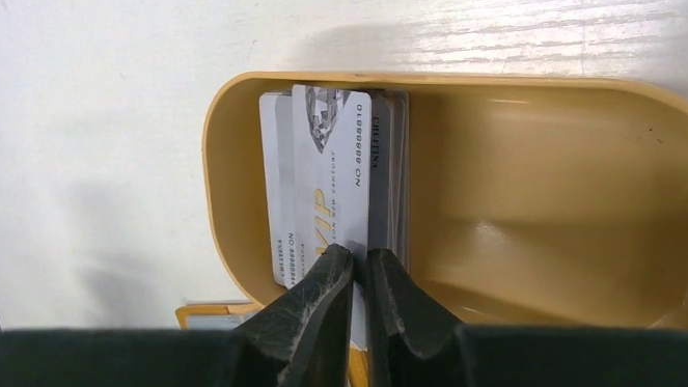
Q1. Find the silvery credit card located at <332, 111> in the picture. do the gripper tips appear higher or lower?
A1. lower

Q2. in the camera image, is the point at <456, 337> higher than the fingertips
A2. no

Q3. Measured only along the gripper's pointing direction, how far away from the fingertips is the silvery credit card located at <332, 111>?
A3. around 0.036m

